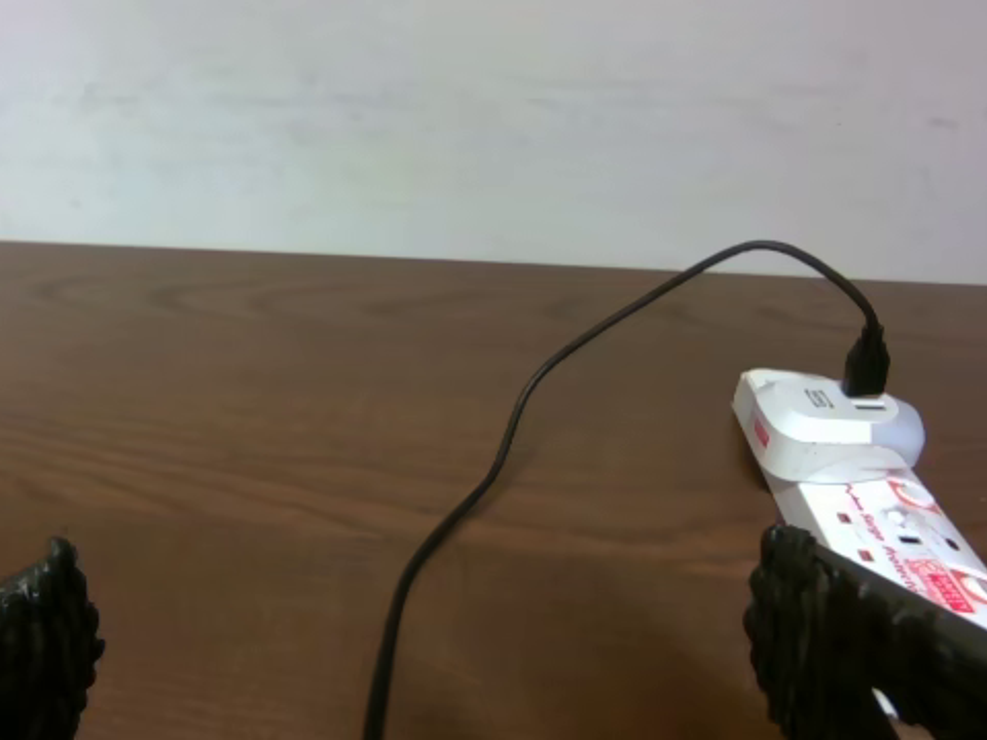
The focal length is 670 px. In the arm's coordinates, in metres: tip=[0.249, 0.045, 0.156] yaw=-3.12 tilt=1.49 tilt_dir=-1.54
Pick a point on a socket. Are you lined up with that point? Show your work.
Socket: at (897, 537)
Going straight down, the gripper lands: below the picture
Offset right in the picture ~ 0.204 m
Offset up in the picture ~ 0.148 m
Picture right, in the arm's axes = (cos(yaw), sin(yaw)) = (cos(-3.12), sin(-3.12)) = (-1.000, -0.022)
Picture up, in the arm's axes = (-sin(yaw), cos(yaw)) = (0.022, -1.000)
Move = offset right * picture right + offset up * picture up = 0.204 * (-1.000, -0.022) + 0.148 * (0.022, -1.000) = (-0.201, -0.152) m
Target = tip + move = (0.249, 0.045) + (-0.201, -0.152) = (0.048, -0.107) m
Distance to move = sqrt((-0.201)**2 + (-0.152)**2) = 0.252 m
Lined up (within 0.02 m)? 0.252 >= 0.02, so no
